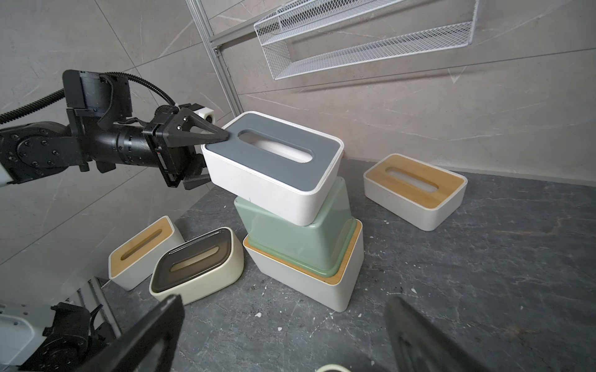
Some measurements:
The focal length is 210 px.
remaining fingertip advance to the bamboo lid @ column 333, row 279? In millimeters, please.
165

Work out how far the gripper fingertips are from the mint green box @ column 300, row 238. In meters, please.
0.210

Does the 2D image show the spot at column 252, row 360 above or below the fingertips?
below

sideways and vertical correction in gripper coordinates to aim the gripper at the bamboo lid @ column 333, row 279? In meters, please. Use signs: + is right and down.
(0.069, 0.174)

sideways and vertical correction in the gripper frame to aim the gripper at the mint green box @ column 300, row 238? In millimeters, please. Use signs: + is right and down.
(16, 111)

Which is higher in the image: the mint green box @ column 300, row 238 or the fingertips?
the mint green box @ column 300, row 238

